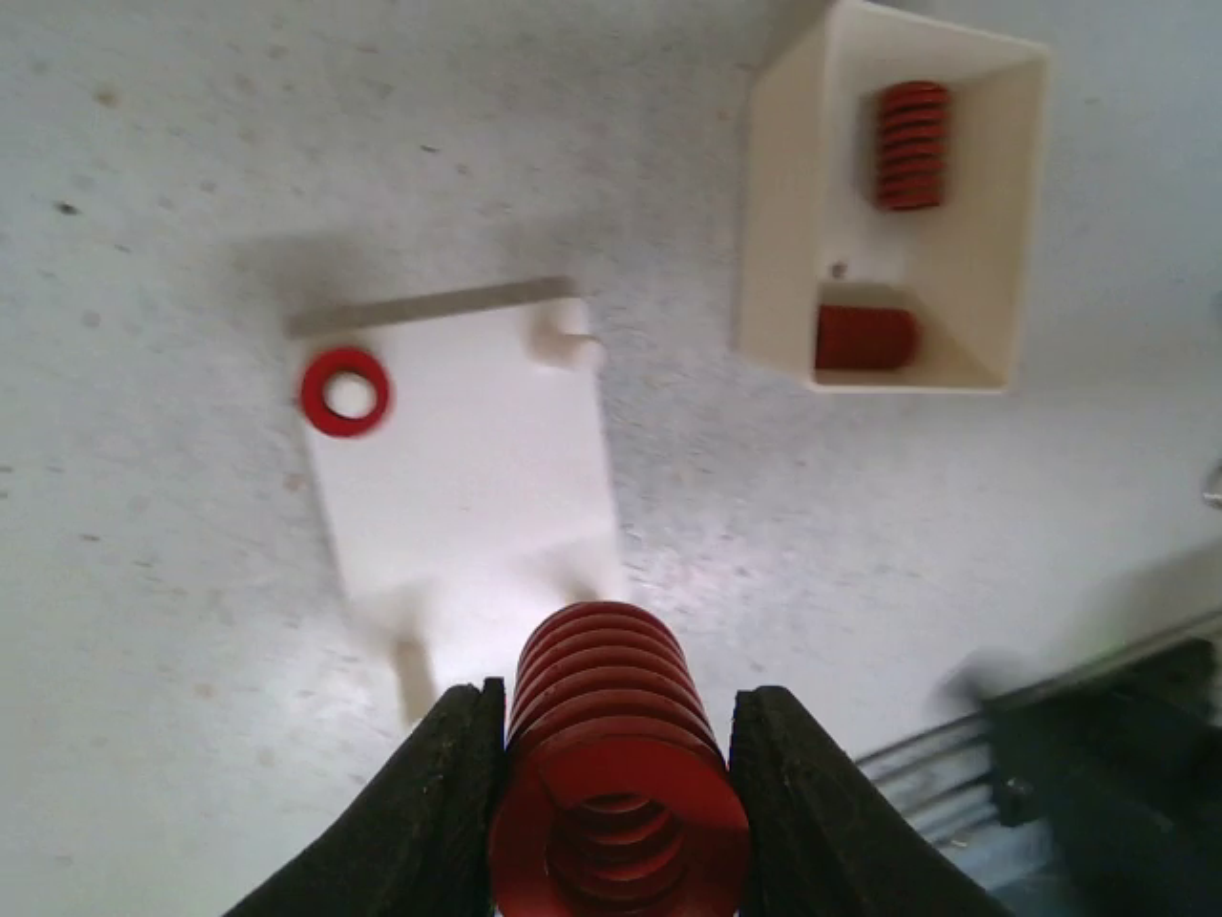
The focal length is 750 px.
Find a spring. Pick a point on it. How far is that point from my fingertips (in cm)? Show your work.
Where the fingertips would meet: at (628, 729), depth: about 9.5 cm
Spring: at (913, 109), depth: about 33.9 cm
Forward = object depth - fingertip depth = 33.9 - 9.5 = 24.4 cm
Right of the fingertips: about 13.3 cm
Down from the fingertips: about -19.8 cm
Total distance = sqrt(forward^2 + right^2 + down^2) = sqrt(24.4^2 + 13.3^2 + (-19.8)^2) = 34.1 cm
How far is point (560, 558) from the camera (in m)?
0.331
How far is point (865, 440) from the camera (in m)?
0.392
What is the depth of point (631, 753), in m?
0.083
